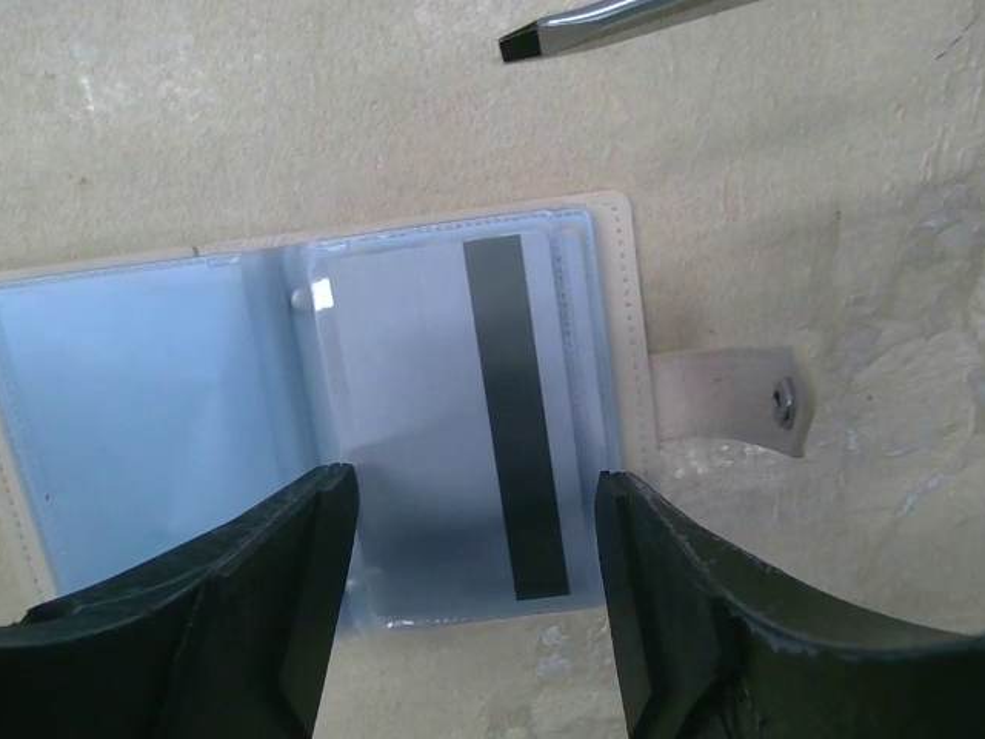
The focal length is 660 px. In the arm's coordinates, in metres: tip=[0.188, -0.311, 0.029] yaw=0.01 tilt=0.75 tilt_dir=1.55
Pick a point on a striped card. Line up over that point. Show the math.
Striped card: at (433, 387)
Going straight down, the gripper lands at: (475, 476)
Error right in the image ≈ -0.010 m
Error up in the image ≈ 0.021 m
Image right, in the arm's axes = (cos(yaw), sin(yaw)) = (cos(0.01), sin(0.01)) = (1.000, 0.010)
Image up, in the arm's axes = (-sin(yaw), cos(yaw)) = (-0.010, 1.000)
Move = error right × image right + error up × image up = -0.010 × (1.000, 0.010) + 0.021 × (-0.010, 1.000) = (-0.010, 0.021) m
Target = tip + move = (0.188, -0.311) + (-0.010, 0.021) = (0.178, -0.290) m
Distance to move = √((-0.010)² + 0.021²) = 0.023 m
Lined up to begin with (within 0.02 m)? 0.023 ≥ 0.02, so no
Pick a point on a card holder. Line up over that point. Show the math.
Card holder: at (111, 401)
Going straight down, the gripper lands at: (475, 476)
Error right in the image ≈ -0.082 m
Error up in the image ≈ 0.017 m
Image right, in the arm's axes = (cos(yaw), sin(yaw)) = (cos(0.01), sin(0.01)) = (1.000, 0.010)
Image up, in the arm's axes = (-sin(yaw), cos(yaw)) = (-0.010, 1.000)
Move = error right × image right + error up × image up = -0.082 × (1.000, 0.010) + 0.017 × (-0.010, 1.000) = (-0.082, 0.016) m
Target = tip + move = (0.188, -0.311) + (-0.082, 0.016) = (0.106, -0.295) m
Distance to move = √((-0.082)² + 0.016²) = 0.084 m
Lined up to begin with (within 0.02 m)? 0.084 ≥ 0.02, so no
